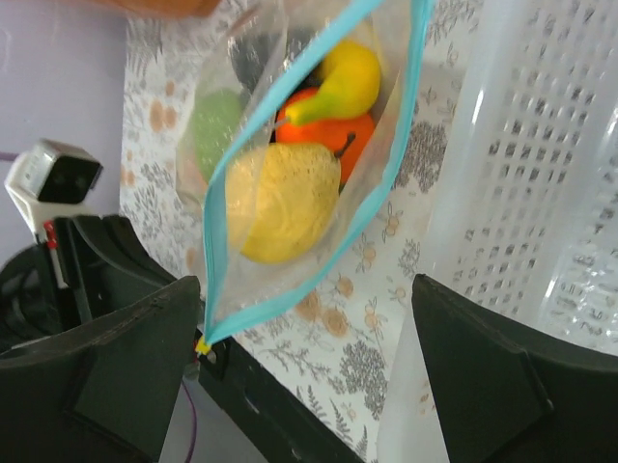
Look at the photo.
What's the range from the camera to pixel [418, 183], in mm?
289 mm
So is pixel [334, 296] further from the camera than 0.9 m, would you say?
no
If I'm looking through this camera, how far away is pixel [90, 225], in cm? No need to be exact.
26 cm
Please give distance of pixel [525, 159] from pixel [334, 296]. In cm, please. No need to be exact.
22 cm
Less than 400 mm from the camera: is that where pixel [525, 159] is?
yes
